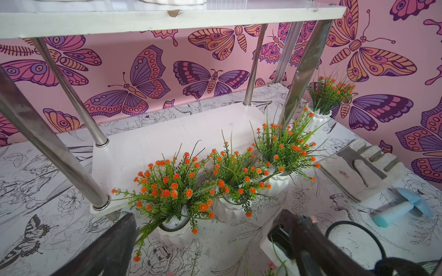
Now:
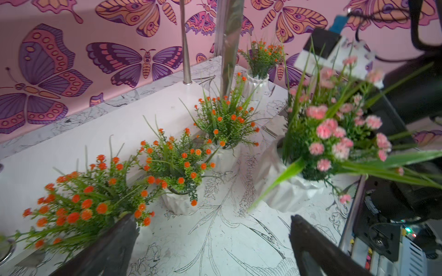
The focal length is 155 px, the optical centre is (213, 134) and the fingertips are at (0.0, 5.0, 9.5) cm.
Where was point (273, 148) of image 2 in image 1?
[325, 188]
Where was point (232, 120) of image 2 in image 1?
[294, 150]
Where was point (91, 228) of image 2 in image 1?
[169, 206]
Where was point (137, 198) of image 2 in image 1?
[205, 194]
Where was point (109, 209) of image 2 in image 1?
[191, 195]
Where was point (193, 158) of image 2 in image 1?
[251, 174]
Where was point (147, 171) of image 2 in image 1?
[213, 174]
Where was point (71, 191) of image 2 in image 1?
[160, 173]
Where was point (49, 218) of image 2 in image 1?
[147, 188]
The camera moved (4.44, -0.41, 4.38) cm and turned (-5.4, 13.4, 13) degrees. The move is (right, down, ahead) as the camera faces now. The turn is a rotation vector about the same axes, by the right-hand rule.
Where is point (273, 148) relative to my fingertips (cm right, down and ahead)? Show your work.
In image 1: (325, 188)
Lens distortion: small
Corrected for the turn = (325, 188) rotated by (5.4, -13.4, -13) degrees = (282, 148)
Disparity in x = 282 - 273 = 9 px, too small to triangulate
Depth ~ 22.4 cm
Right of the camera ~ 8.6 cm
Down from the camera ~ 1.8 cm
Offset = (right, down, depth) - fingertips = (8.6, 1.8, 22.4) - (0.0, 5.0, 9.5) = (8.6, -3.2, 12.9) cm
Between the fingers? no
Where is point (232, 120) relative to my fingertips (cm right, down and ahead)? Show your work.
In image 1: (294, 150)
Lens distortion: small
Corrected for the turn = (294, 150) rotated by (5.4, -13.4, -13) degrees = (252, 122)
Disparity in x = 252 - 232 = 20 px
Pixels from centre = 252 - 213 = 39 px
Depth = (focal length * move right - pixels from centre * move ahead) / disparity = (155 * 4.44 - 39 * 4.38) / 20 = (688.2 - 170.82) / 20 = 517.38 / 20 = 25.9 cm
Right of the camera = (x - centre x) * depth / focal length = (232 - 213) * 25.9 / 155 = 3.2 cm
Down from the camera = (y - centre y) * depth / focal length = (120 - 134) * 25.9 / 155 = -2.3 cm
Offset = (right, down, depth) - fingertips = (3.2, -2.3, 25.9) - (0.0, 5.0, 9.5) = (3.2, -7.3, 16.4) cm
Between the fingers? no
